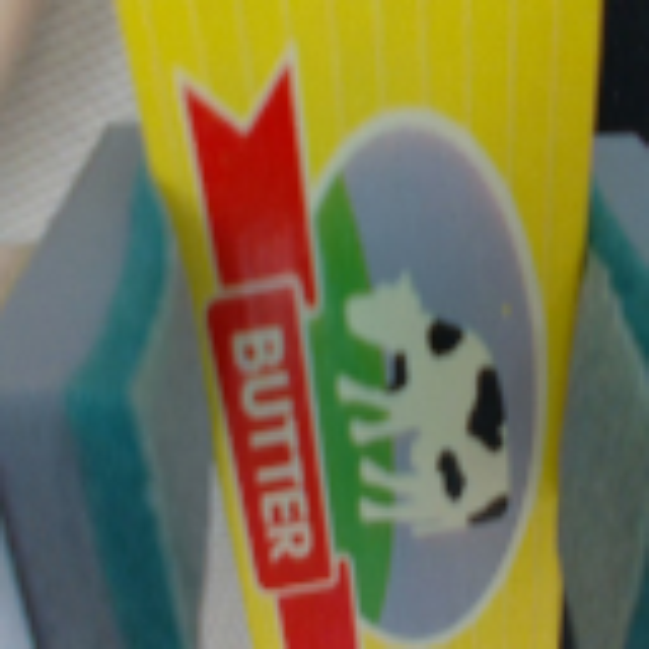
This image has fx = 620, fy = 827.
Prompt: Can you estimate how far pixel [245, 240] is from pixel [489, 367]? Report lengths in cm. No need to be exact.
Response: 3 centimetres.

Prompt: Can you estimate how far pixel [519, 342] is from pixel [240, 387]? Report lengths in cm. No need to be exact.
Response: 3 centimetres.

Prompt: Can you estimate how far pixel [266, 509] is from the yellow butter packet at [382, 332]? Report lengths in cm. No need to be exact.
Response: 2 centimetres.

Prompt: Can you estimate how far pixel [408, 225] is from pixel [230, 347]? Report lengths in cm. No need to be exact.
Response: 2 centimetres.

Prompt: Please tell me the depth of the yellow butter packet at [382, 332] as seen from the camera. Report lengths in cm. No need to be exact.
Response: 7 centimetres.

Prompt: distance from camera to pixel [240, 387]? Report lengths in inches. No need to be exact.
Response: 3 inches.

